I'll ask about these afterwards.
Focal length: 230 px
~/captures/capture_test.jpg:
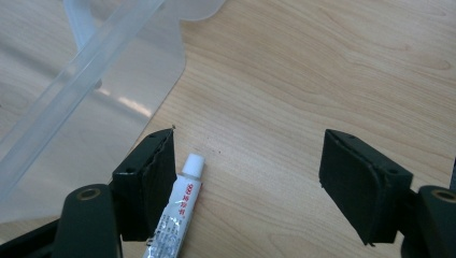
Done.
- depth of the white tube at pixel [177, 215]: 6.5 inches
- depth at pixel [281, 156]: 7.7 inches
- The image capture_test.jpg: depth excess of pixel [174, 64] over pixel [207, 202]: 1.4 inches
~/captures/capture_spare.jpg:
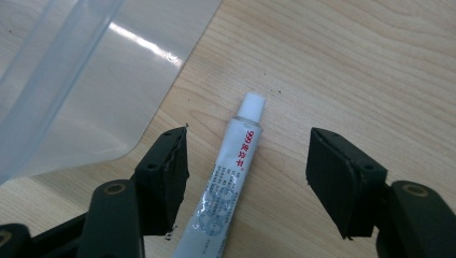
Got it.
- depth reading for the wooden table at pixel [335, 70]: 6.2 inches
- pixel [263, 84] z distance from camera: 6.2 inches
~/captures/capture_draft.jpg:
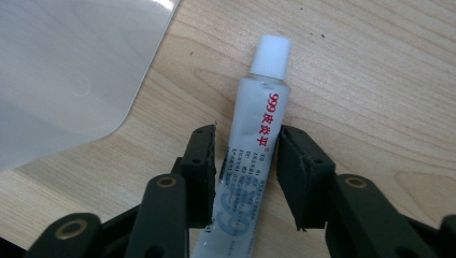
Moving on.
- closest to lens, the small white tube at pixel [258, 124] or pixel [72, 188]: the small white tube at pixel [258, 124]
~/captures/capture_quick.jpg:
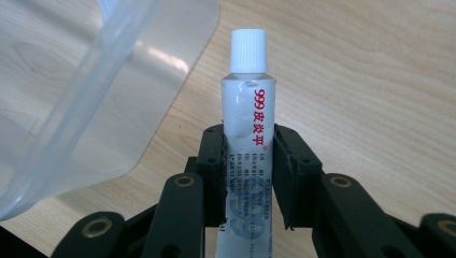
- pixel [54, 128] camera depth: 7.4 inches
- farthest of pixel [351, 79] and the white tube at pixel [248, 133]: pixel [351, 79]
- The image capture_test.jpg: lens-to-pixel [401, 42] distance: 9.3 inches
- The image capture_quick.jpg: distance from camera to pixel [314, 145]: 7.0 inches
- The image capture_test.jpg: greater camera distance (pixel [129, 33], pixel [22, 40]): pixel [22, 40]
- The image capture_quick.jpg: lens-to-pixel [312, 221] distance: 3.0 inches
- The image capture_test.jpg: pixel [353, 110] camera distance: 8.3 inches
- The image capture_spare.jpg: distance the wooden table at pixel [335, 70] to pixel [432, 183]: 3.8 inches
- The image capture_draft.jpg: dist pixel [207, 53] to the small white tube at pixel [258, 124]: 1.8 inches
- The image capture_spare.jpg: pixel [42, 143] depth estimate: 6.2 inches
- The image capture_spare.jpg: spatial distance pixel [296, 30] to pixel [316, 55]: 0.9 inches
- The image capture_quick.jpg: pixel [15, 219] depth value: 7.3 inches
